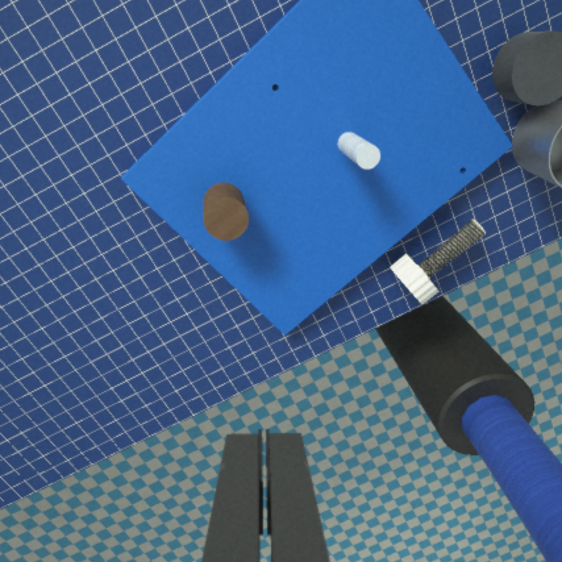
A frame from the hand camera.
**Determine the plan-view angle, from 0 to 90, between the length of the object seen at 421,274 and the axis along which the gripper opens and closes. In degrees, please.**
41

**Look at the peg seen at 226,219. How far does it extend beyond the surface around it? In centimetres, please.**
4

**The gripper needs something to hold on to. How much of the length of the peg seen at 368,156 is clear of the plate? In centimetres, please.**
5

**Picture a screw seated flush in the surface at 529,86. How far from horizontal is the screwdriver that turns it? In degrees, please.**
90

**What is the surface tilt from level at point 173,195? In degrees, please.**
0

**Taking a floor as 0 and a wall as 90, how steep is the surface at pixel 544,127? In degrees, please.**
88

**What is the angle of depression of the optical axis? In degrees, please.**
65

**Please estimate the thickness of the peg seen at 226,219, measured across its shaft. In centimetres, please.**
3

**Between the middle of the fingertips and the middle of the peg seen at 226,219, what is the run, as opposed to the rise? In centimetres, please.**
3

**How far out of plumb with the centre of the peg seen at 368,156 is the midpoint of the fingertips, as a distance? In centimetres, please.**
9

